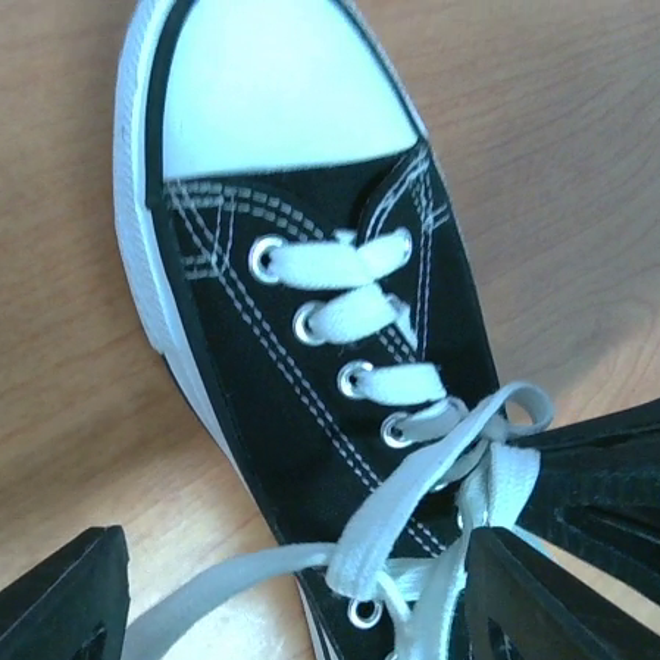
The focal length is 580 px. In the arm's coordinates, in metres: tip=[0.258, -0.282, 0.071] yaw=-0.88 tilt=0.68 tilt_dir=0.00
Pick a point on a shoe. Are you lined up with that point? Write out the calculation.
Shoe: pixel (291, 246)
Where the gripper would land if lowered straight down: (192, 502)
Error right in the image ~ 0.008 m
Error up in the image ~ 0.058 m
Image right, in the arm's axes = (cos(yaw), sin(yaw)) = (cos(-0.88), sin(-0.88)) = (0.637, -0.771)
Image up, in the arm's axes = (-sin(yaw), cos(yaw)) = (0.771, 0.637)
Move = error right * image right + error up * image up = 0.008 * (0.637, -0.771) + 0.058 * (0.771, 0.637) = (0.050, 0.031) m
Target = tip + move = (0.258, -0.282) + (0.050, 0.031) = (0.308, -0.251) m
Distance to move = sqrt(0.050**2 + 0.031**2) = 0.059 m
Lined up (within 0.02 m)? 0.059 >= 0.02, so no
